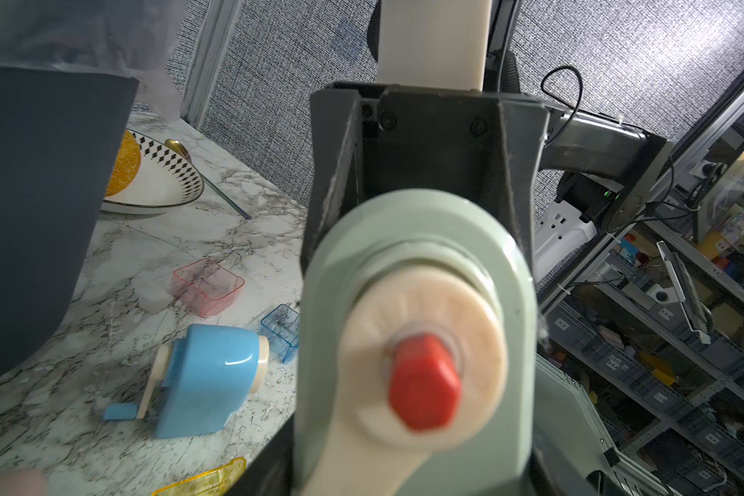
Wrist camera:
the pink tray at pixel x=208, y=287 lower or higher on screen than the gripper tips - higher
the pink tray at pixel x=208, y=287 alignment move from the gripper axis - 24.5 centimeters to the left and 12.2 centimeters down
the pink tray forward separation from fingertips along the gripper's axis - 23.5 centimeters
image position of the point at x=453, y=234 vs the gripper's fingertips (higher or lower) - higher
